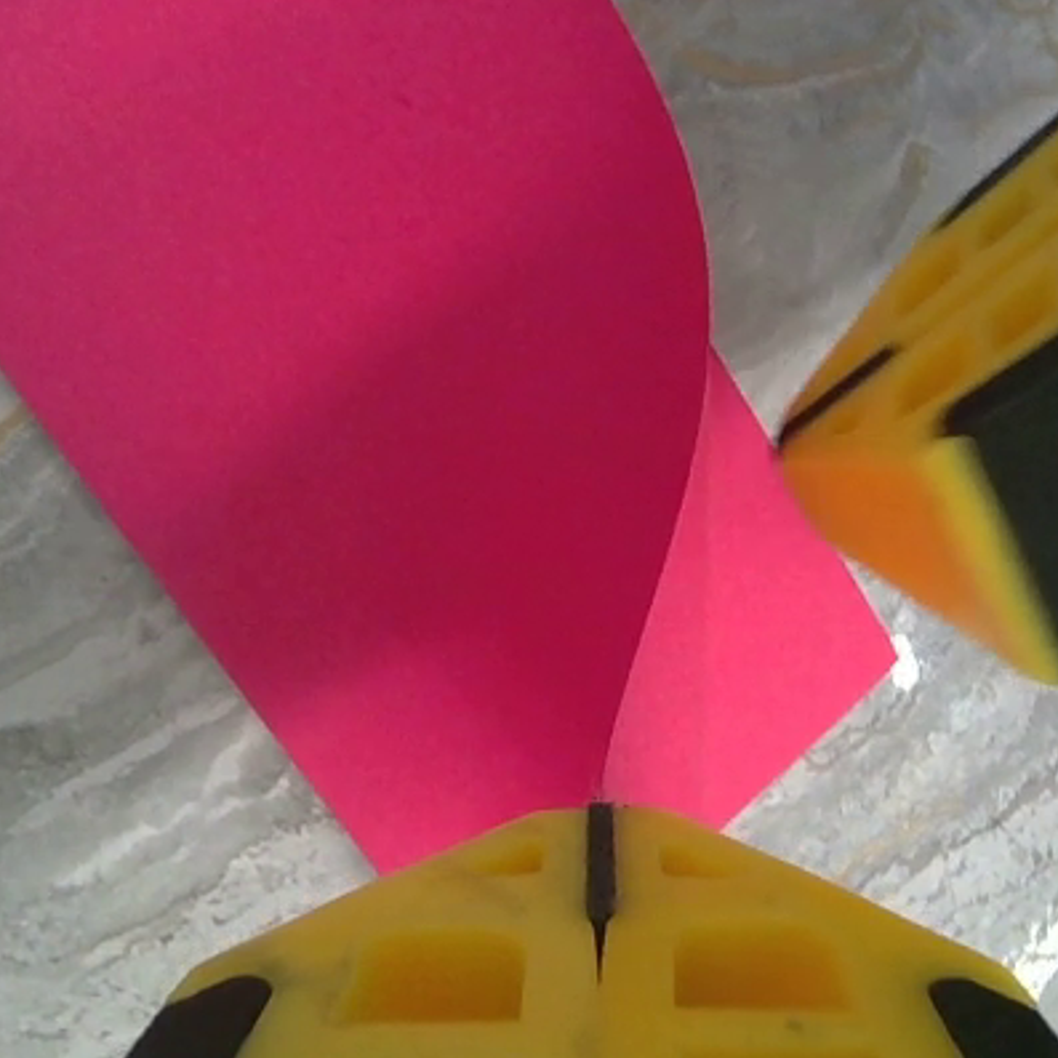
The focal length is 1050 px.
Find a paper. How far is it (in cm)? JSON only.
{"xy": [270, 142], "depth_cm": 15.4}
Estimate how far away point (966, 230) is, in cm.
13.0
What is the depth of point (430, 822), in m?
0.158
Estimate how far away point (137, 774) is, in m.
0.144
